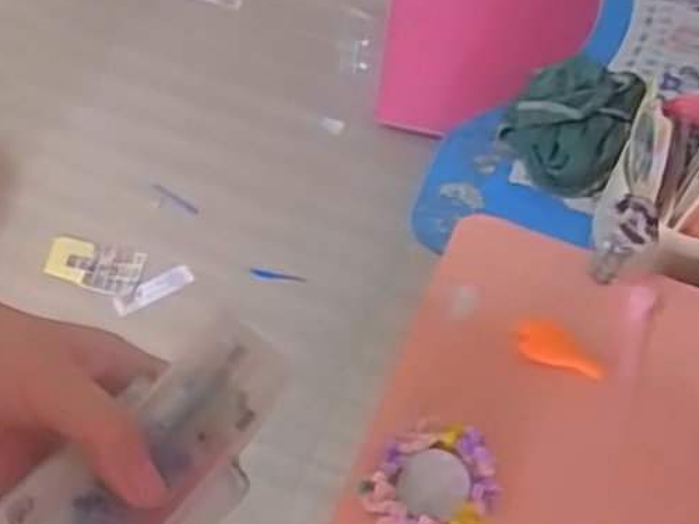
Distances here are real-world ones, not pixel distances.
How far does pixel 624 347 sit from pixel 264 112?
1.179 meters

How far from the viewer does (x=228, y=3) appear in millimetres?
1819

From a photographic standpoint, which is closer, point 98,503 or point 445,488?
point 98,503

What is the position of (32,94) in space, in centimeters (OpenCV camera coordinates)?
(-60.8, -32.0, 171.7)

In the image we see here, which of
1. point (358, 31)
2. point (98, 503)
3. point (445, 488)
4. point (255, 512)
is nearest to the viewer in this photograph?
point (98, 503)

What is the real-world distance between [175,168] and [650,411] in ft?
3.706

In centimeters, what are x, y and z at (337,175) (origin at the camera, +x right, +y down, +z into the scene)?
(-2.3, -15.7, 166.4)

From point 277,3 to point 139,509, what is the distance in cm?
163.1

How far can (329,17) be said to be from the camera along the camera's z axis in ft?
6.506

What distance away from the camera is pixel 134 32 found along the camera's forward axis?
1.807m

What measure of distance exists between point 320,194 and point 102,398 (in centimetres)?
137.3

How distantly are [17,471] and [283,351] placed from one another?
1.139 m

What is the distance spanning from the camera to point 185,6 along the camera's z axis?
1829 mm

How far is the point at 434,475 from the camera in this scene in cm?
59.7

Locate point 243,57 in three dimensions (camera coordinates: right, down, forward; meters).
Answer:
(-0.208, -0.397, 1.781)

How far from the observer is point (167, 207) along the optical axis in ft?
5.265

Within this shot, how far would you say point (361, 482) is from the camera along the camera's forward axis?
23.80 inches

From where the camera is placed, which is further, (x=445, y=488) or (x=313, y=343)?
(x=313, y=343)

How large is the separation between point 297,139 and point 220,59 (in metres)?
0.237

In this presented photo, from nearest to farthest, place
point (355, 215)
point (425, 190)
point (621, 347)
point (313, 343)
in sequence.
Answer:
point (621, 347), point (425, 190), point (313, 343), point (355, 215)

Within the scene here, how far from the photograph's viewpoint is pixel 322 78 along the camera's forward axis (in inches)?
67.94

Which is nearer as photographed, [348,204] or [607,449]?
[607,449]

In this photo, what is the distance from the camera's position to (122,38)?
5.930ft
